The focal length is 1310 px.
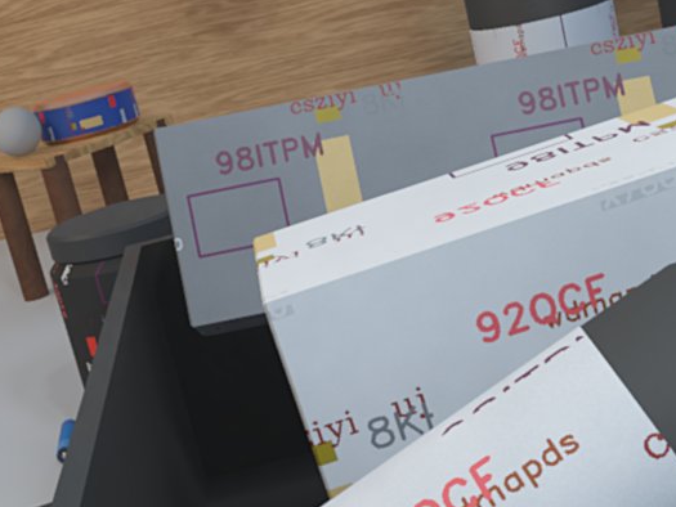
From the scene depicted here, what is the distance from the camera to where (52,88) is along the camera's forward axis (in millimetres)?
1362

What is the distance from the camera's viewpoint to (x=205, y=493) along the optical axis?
598mm

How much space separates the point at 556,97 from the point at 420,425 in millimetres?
188

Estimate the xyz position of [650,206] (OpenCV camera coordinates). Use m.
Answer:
(0.077, -0.012, 0.327)

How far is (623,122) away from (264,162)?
0.465 ft

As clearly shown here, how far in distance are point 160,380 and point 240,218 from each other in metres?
0.10

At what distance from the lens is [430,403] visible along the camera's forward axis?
33.4 cm

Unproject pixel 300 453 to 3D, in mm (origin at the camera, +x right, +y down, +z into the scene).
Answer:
(-18, 95, 621)

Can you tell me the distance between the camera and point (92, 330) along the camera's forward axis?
0.66 metres

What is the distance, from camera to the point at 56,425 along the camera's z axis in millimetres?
760

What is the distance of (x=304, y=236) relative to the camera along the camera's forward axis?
1.235ft

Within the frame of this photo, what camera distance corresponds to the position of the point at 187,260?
1.544ft

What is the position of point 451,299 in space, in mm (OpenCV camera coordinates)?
(28, 11, 328)

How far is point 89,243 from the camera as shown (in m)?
0.64

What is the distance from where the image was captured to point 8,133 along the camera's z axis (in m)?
1.03
